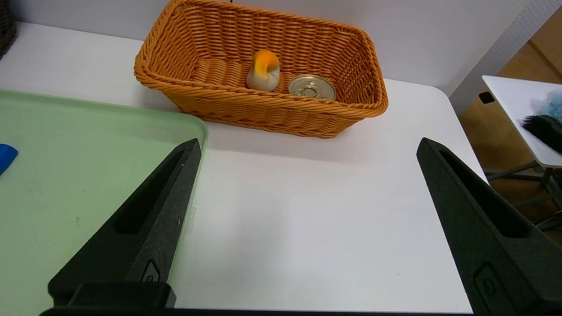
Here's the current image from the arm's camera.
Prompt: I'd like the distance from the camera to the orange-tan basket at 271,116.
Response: 36.1 centimeters.

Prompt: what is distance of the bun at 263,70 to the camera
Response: 39.8 centimeters.

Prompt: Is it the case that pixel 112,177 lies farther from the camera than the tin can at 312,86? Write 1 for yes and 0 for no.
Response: 0

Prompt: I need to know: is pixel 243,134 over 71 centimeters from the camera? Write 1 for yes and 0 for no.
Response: 0

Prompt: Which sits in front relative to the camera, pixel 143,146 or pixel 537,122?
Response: Pixel 143,146.

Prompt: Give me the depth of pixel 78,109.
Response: 36.9 centimeters.

